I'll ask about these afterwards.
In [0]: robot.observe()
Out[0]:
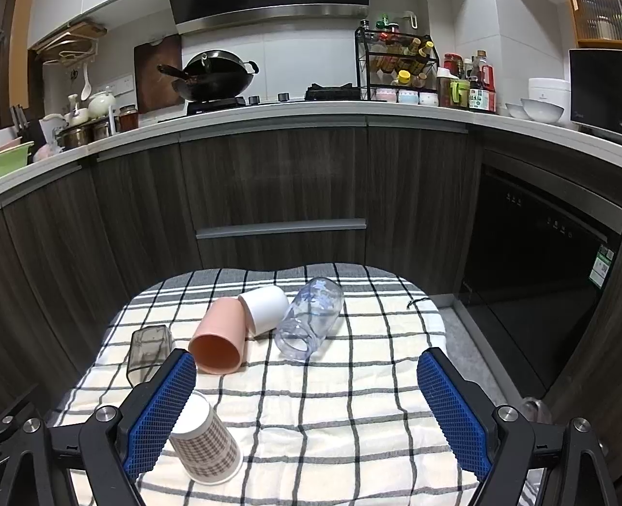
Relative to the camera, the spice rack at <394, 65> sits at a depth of 114.4cm.
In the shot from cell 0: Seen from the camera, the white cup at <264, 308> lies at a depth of 42.9cm.
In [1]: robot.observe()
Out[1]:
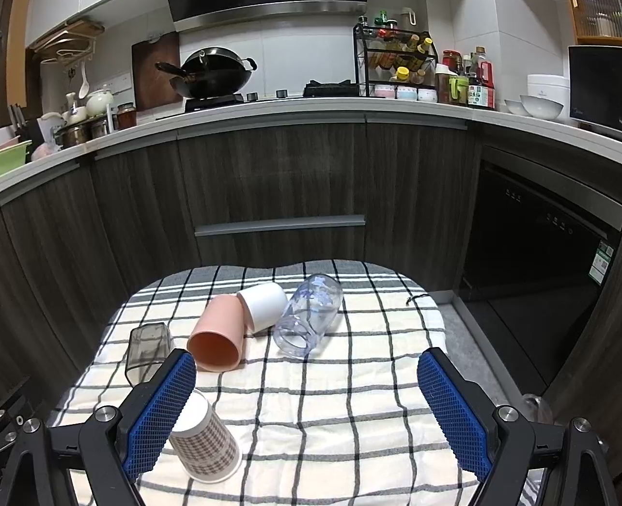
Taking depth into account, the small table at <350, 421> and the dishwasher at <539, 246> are 67.8cm apart.
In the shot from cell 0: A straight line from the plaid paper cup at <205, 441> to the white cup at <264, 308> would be 23.2cm long.
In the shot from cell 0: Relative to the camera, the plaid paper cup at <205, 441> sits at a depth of 21.6cm.
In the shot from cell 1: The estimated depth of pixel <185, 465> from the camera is 22.5cm.
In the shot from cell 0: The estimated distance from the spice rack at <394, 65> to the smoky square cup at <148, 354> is 142.0cm.
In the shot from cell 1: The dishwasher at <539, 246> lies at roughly 62.0cm from the camera.
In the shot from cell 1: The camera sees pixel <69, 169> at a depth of 73.8cm.
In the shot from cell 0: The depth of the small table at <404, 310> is 48.8cm.
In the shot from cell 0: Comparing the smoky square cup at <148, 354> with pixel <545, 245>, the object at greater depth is pixel <545, 245>.
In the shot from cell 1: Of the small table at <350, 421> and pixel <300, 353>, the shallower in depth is the small table at <350, 421>.
